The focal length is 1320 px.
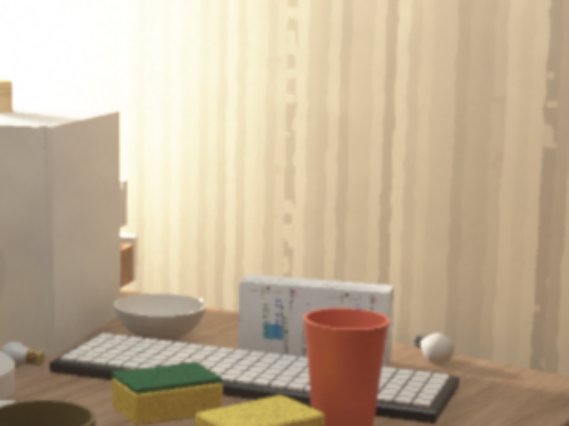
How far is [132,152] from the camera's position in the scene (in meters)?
1.902

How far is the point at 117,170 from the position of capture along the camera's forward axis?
1688 mm

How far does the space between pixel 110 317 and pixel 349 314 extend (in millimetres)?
459

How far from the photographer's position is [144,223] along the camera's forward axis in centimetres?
190.7

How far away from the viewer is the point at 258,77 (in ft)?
5.784

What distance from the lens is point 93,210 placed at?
162.1cm

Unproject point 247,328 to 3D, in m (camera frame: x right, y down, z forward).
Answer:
(-0.044, 0.136, 1.552)

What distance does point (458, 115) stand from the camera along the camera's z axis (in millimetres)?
1610

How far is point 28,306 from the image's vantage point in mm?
1531

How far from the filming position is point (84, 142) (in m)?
1.580

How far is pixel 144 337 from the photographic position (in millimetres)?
1609

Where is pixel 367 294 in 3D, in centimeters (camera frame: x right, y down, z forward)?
(9.4, 9.2, 151.2)

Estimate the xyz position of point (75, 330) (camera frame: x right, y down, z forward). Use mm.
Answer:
(-253, 143, 1592)

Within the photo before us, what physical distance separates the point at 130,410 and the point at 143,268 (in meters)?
0.621
